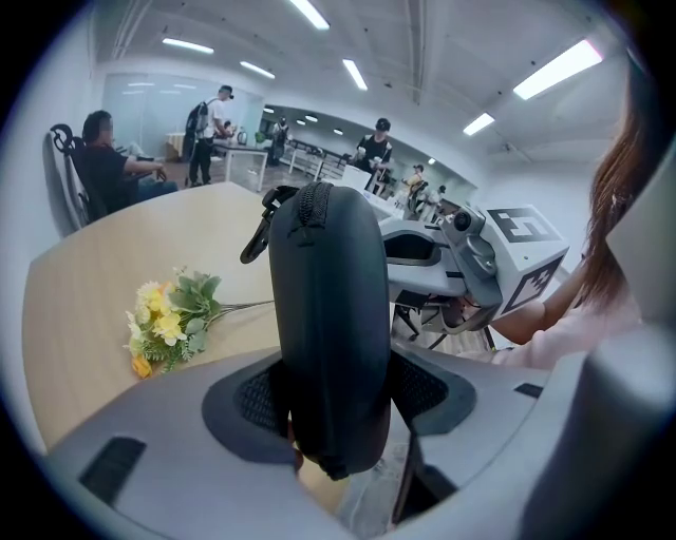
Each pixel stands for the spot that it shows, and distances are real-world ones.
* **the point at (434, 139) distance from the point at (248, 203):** 4808 millimetres
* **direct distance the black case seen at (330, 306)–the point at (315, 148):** 4974 millimetres
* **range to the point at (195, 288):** 199 millimetres
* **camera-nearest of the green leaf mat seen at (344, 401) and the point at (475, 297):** not visible
